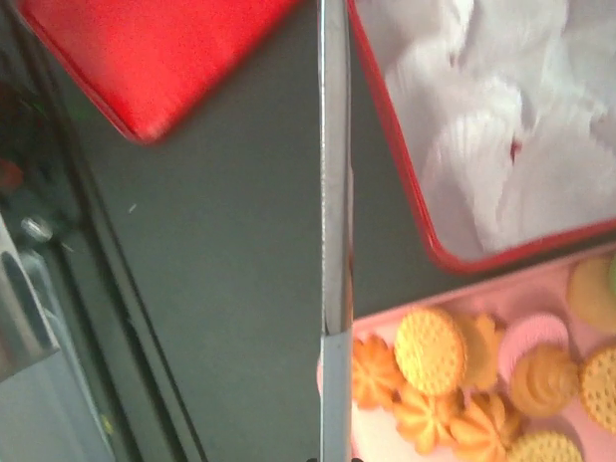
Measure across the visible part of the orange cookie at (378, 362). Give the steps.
Actual size ≈ 3.9 cm
Endpoints: (378, 337), (378, 405)
Size in pixels = 405 - 337 = 68 px
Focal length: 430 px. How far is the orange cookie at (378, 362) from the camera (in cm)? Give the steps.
Depth = focal length * actual size / size in pixels = 430 * 3.9 / 68 = 24.7 cm
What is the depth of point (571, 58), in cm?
25.1
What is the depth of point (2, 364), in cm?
6.7
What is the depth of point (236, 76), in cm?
30.7
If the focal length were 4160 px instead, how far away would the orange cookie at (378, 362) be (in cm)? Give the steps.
Depth = focal length * actual size / size in pixels = 4160 * 3.9 / 68 = 238.6 cm
